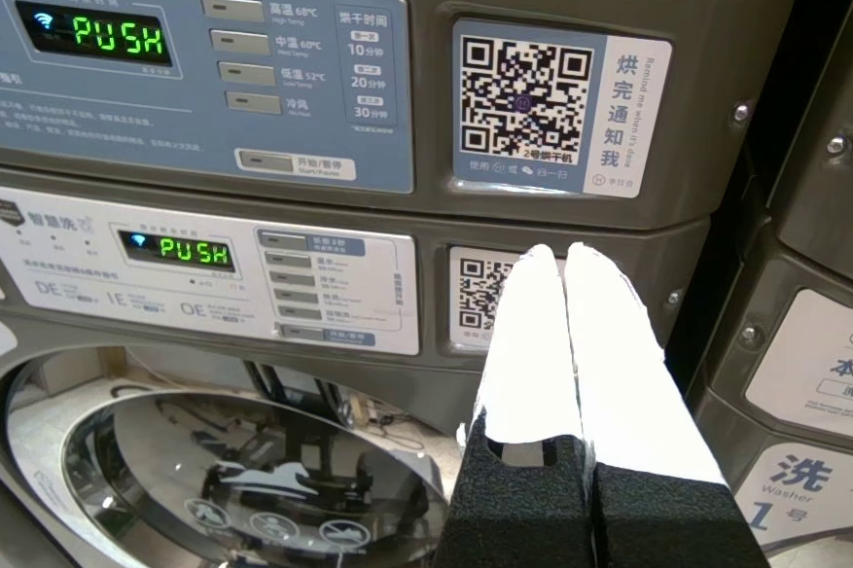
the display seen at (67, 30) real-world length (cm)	7
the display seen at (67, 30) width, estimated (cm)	2
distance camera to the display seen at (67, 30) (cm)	29
